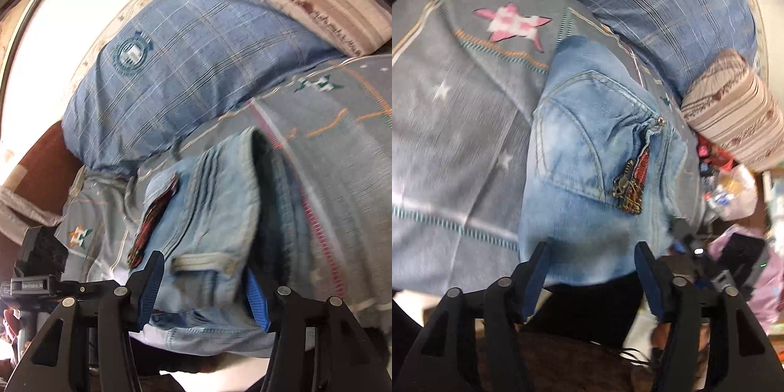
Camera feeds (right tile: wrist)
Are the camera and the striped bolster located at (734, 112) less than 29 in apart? yes
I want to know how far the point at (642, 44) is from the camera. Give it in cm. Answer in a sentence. Along the camera's viewing axis, the point at (642, 44) is 36.0 cm out.
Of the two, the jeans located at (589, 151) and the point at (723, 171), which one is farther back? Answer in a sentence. Measured from the camera, the farther of the jeans located at (589, 151) and the point at (723, 171) is the point at (723, 171).
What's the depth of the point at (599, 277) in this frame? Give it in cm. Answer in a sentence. The range from the camera to the point at (599, 277) is 14.7 cm.
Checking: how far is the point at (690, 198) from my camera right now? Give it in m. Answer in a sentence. The estimated depth of the point at (690, 198) from the camera is 0.520 m.
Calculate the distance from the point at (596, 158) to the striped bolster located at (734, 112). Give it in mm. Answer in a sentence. The direct distance between the point at (596, 158) and the striped bolster located at (734, 112) works out to 586 mm.
